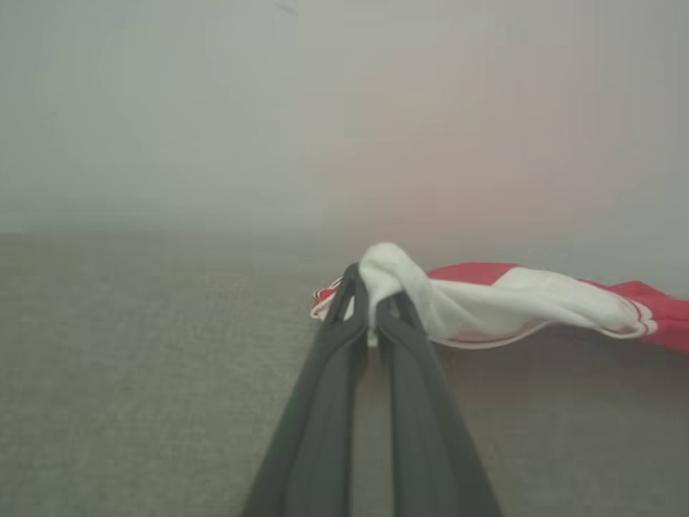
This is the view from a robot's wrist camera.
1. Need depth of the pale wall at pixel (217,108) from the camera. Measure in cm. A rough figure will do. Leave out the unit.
38
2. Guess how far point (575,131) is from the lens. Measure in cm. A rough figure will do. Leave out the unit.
35
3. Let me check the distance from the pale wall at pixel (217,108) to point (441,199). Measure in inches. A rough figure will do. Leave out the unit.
11
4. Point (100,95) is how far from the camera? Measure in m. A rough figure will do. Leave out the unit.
0.38
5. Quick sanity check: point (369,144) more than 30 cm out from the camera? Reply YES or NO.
YES
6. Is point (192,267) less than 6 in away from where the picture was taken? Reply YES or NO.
NO
